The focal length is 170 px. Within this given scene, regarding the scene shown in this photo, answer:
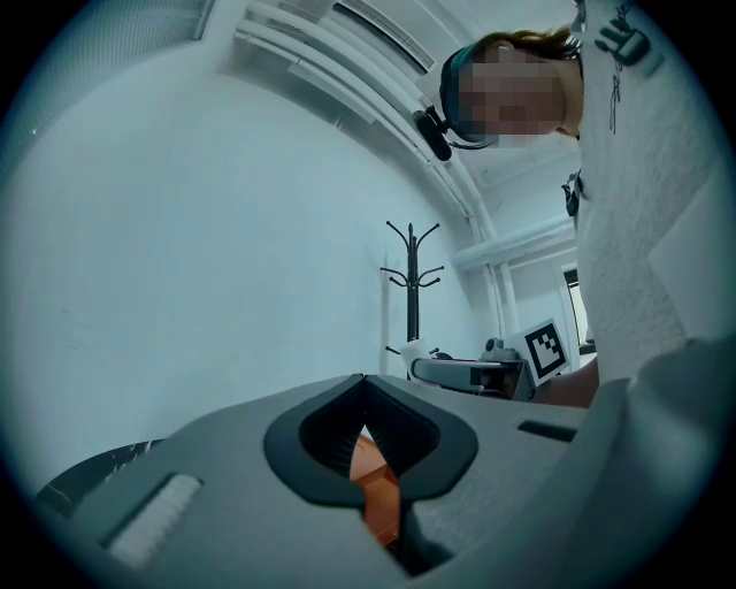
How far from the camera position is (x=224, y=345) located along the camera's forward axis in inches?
18.27

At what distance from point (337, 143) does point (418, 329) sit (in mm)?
1414

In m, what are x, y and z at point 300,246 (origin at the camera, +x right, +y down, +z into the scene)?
(-0.287, -0.199, 0.728)

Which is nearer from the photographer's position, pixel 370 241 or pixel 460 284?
pixel 370 241

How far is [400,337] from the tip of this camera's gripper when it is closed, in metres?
0.947

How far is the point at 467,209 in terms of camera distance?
6.384 feet

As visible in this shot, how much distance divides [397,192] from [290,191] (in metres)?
1.017

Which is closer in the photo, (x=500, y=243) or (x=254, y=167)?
(x=254, y=167)

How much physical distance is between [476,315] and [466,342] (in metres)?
0.477

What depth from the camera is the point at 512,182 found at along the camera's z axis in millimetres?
1702

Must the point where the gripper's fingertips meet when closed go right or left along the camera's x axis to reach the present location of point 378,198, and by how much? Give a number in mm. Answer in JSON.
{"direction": "right", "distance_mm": 92}

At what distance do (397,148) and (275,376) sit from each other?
2.504 metres

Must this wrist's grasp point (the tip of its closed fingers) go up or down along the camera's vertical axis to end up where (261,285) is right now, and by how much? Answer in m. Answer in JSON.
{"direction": "up", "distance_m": 0.075}

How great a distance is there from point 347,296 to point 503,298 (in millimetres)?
1738

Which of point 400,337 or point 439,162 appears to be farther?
point 439,162

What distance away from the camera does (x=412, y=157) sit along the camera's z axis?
6.646ft

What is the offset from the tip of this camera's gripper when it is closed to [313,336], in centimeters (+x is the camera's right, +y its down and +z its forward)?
(-22.0, 12.9, 56.7)

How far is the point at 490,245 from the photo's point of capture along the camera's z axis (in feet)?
5.058

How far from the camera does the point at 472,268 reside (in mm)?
1922

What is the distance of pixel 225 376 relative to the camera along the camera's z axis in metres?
0.441

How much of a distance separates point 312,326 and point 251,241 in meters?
0.418

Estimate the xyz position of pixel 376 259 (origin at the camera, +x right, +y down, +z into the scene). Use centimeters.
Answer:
(6.6, -19.5, 102.9)

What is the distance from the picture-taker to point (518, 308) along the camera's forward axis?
1.502 meters

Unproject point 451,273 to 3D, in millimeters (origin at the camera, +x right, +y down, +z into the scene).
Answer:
(927, -201, 1759)

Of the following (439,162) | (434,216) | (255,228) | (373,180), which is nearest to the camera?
(255,228)

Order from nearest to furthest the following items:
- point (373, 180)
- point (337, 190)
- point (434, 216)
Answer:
point (337, 190)
point (373, 180)
point (434, 216)

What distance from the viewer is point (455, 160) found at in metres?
1.399
